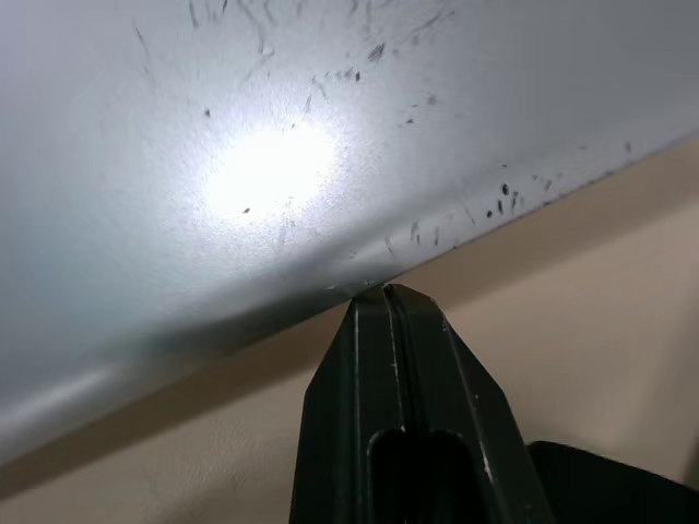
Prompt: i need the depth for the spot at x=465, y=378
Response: It's roughly 6.6 cm from the lens.

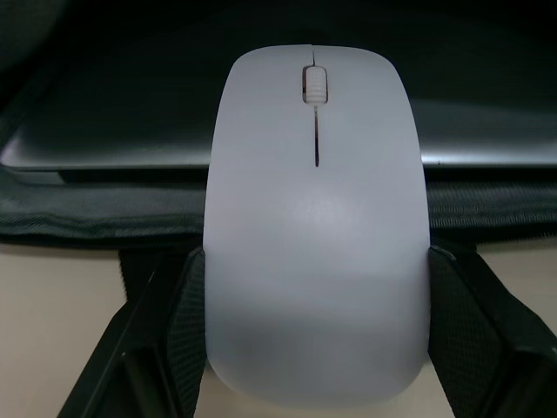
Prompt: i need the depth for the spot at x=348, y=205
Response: It's roughly 8.2 cm from the lens.

